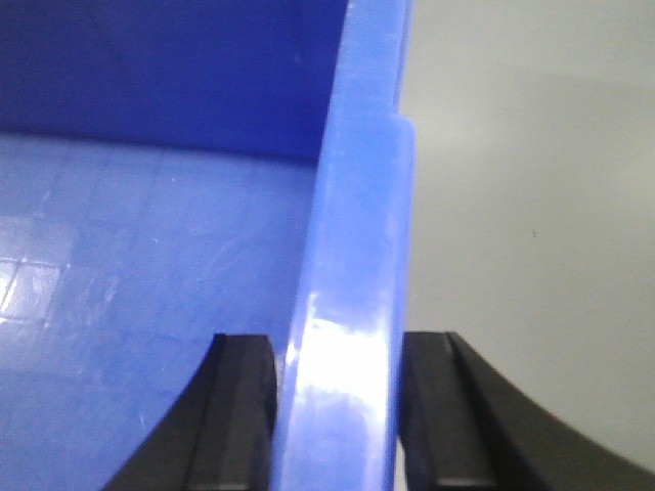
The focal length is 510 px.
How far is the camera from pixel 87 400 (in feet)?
0.85

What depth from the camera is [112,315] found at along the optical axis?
0.28 meters

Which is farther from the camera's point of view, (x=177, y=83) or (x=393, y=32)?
(x=177, y=83)

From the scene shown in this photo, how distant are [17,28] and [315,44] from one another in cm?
14.0

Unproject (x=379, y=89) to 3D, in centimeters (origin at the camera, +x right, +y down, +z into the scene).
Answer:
(1.4, -3.5, 12.9)

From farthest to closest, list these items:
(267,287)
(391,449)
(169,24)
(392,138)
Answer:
(267,287) > (169,24) > (392,138) > (391,449)

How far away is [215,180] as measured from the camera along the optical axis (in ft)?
1.00

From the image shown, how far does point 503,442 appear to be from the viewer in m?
0.07

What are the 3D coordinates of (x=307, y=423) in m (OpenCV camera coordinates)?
(-0.003, 0.034, 0.089)

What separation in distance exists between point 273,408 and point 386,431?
0.95 inches

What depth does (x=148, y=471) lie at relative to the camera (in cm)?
7.2

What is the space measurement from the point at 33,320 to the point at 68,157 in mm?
102

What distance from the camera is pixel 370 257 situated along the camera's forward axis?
106 mm

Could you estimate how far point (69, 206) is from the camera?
0.30 m

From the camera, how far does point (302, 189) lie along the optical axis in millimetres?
302

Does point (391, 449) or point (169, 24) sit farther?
point (169, 24)

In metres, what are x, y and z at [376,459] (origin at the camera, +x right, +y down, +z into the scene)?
(0.009, 0.039, 0.087)

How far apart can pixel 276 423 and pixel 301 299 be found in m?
0.02

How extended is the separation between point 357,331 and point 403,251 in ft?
0.07

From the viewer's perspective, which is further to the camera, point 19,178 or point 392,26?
point 19,178

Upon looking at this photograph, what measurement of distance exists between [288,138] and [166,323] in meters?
0.12

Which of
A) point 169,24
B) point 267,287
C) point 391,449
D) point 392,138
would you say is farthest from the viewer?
point 267,287

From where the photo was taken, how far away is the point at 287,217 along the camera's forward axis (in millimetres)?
295
